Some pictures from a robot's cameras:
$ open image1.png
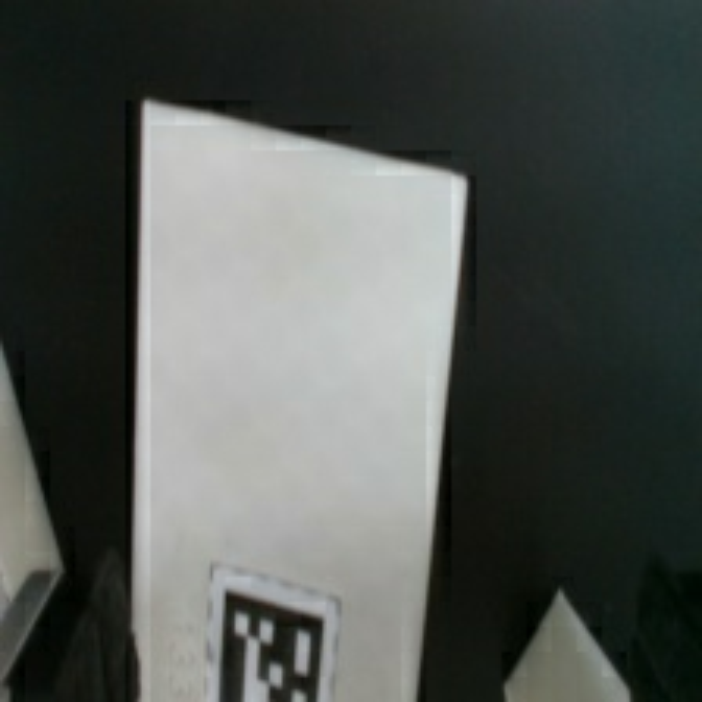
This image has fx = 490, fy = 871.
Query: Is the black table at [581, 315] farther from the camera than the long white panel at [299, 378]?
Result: yep
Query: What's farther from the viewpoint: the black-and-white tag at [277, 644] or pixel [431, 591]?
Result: pixel [431, 591]
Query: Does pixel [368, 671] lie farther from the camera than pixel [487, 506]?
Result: nope
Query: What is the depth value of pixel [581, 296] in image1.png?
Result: about 11.5 cm
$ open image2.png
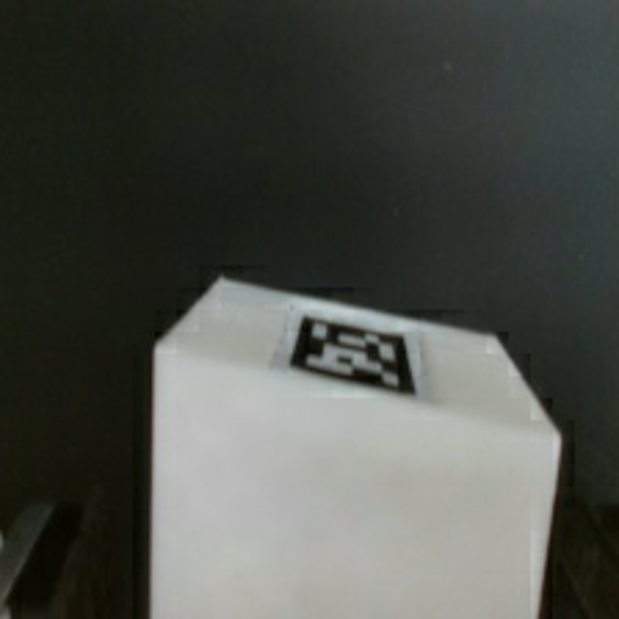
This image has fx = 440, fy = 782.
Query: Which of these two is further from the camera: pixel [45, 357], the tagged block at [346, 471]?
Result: pixel [45, 357]
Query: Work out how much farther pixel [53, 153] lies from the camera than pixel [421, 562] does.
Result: about 2.9 cm
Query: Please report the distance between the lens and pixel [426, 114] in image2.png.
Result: about 8.7 cm
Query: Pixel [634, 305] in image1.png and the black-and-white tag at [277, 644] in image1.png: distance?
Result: about 9.0 cm
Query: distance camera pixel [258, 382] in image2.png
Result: about 6.5 cm
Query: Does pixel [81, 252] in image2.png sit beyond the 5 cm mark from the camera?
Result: yep
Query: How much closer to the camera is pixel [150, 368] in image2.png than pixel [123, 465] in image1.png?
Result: 3.2 cm
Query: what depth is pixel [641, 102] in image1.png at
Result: about 11.0 cm
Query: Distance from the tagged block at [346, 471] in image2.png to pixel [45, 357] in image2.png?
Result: about 7.5 cm
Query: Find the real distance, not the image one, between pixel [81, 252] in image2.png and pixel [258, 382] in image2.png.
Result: about 5.5 cm
